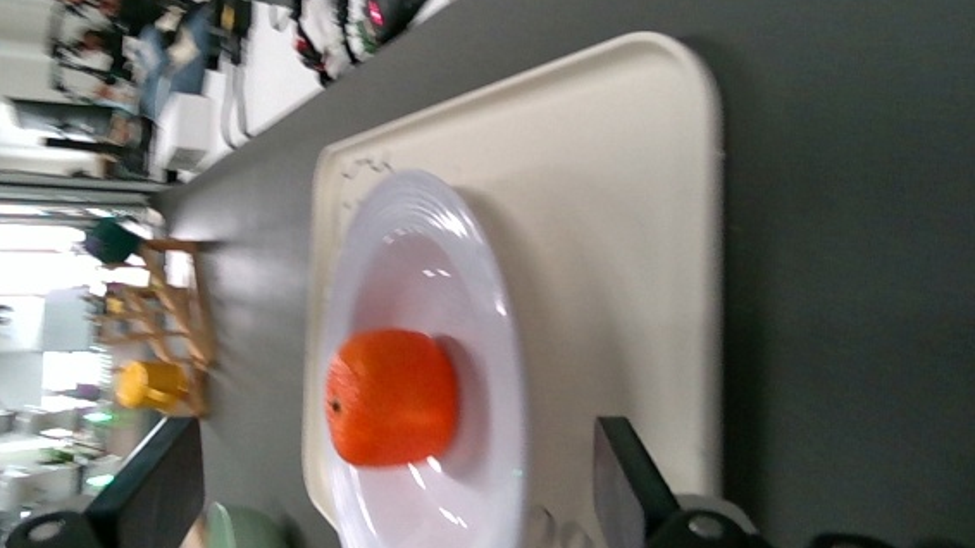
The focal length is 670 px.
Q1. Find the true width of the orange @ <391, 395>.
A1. 6.6 cm

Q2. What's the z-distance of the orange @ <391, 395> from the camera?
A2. 31.4 cm

